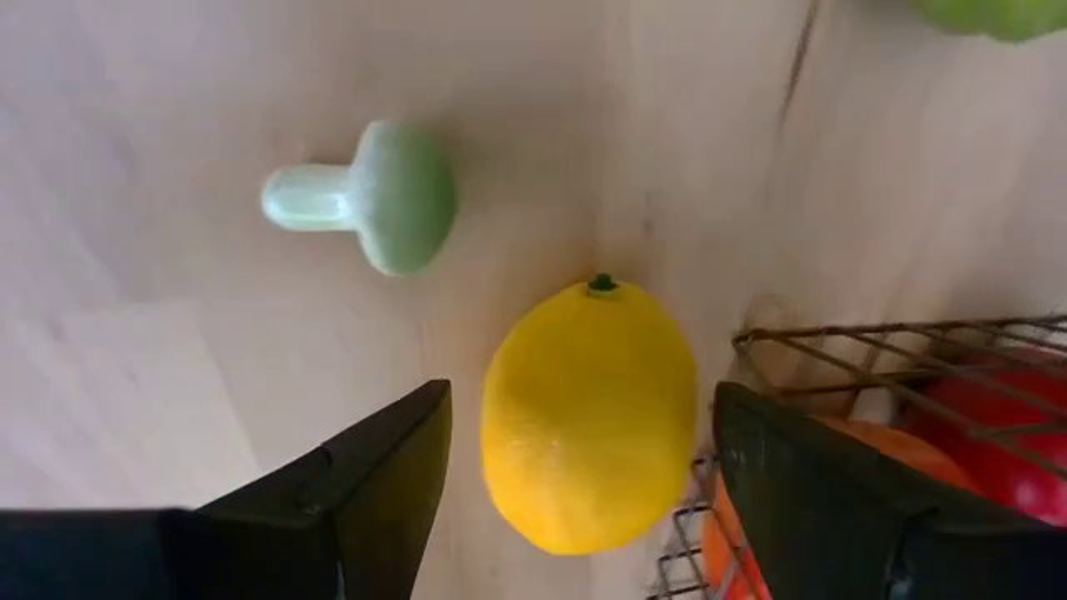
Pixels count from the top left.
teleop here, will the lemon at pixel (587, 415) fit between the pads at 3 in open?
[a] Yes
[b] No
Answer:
[a] Yes
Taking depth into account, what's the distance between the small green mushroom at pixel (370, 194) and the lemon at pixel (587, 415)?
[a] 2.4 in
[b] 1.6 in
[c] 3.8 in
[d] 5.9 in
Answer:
[a] 2.4 in
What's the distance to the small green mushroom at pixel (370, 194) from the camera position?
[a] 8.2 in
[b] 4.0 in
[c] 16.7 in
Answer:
[b] 4.0 in
